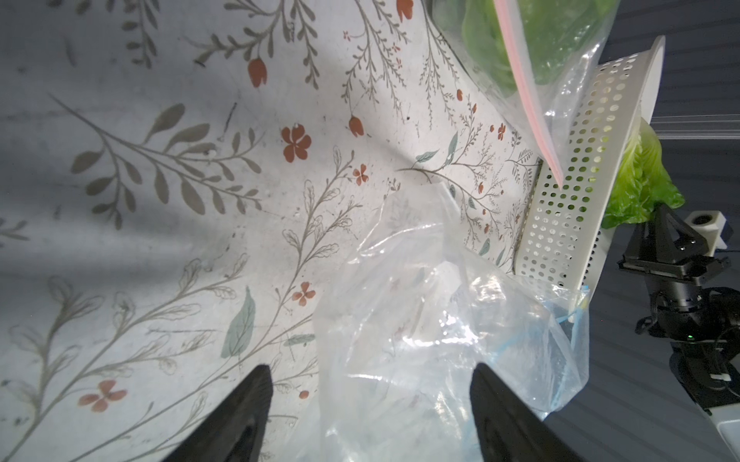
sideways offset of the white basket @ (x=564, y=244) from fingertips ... 25.0 centimetres right
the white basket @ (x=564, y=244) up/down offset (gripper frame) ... 7.7 centimetres down
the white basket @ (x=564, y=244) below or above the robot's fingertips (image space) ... above
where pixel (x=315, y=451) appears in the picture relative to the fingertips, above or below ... below
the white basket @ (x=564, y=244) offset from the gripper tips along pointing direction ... 22.8 centimetres
